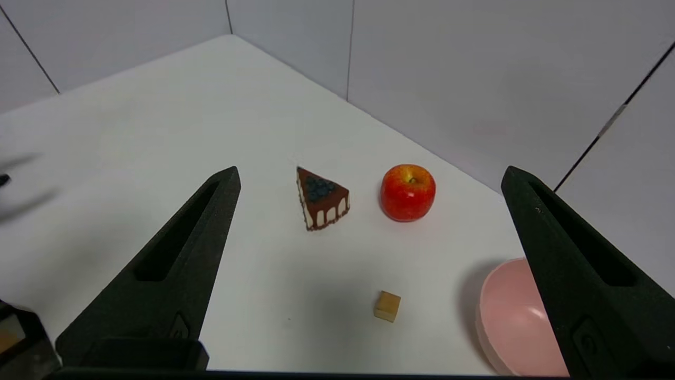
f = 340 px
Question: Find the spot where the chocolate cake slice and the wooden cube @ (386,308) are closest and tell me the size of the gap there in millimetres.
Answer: 123

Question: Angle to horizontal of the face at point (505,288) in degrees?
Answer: 62

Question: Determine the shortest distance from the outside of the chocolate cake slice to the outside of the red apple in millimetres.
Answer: 44

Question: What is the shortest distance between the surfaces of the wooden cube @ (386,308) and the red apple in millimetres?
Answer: 112

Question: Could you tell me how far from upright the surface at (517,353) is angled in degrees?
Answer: 88

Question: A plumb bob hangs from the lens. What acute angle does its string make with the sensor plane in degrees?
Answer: 49

